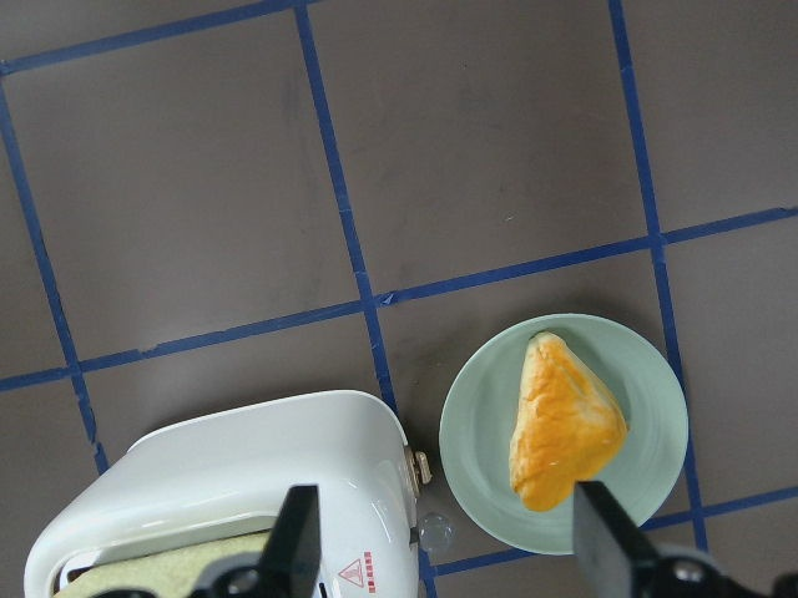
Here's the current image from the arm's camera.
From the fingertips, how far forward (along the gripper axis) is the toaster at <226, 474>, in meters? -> 0.169m
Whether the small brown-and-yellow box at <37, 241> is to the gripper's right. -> Small brown-and-yellow box not visible
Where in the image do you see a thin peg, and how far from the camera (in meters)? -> Not in this picture
